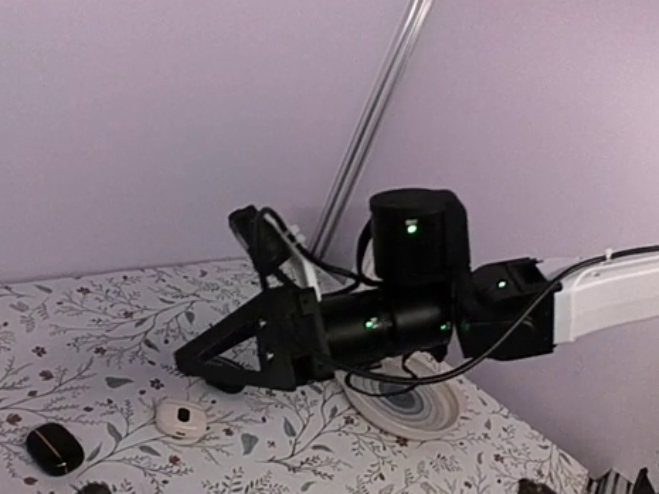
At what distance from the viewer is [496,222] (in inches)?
31.75

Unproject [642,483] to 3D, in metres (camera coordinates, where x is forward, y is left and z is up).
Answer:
(0.462, -0.392, -0.286)

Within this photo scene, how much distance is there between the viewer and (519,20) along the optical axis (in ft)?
2.468

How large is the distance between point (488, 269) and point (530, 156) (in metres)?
0.467

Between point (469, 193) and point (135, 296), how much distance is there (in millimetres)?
584

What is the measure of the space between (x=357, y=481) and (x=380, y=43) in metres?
0.750

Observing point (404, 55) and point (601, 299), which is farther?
point (404, 55)

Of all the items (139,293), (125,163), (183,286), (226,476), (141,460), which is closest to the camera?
(141,460)

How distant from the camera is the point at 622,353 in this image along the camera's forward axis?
67.6 cm

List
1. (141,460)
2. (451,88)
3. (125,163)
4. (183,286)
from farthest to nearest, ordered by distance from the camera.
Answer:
(451,88) > (183,286) > (125,163) > (141,460)

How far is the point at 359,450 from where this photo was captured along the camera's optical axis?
0.540m

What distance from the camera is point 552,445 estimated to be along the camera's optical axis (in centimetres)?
69.6

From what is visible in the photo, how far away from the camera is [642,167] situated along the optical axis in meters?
0.647

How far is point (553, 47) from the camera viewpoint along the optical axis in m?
0.720

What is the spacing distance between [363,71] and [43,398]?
75.8cm

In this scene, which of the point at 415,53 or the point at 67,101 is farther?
the point at 415,53

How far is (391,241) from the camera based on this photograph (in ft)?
1.102

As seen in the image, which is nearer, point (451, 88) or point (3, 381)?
point (3, 381)

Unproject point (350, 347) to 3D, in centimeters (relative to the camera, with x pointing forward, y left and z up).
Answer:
(34.0, -1.5, -7.2)

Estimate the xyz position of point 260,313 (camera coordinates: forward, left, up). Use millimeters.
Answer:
(299, 43, -42)

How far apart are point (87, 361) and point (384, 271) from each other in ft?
1.199

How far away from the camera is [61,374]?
1.500 feet

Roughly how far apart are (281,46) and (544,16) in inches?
18.00
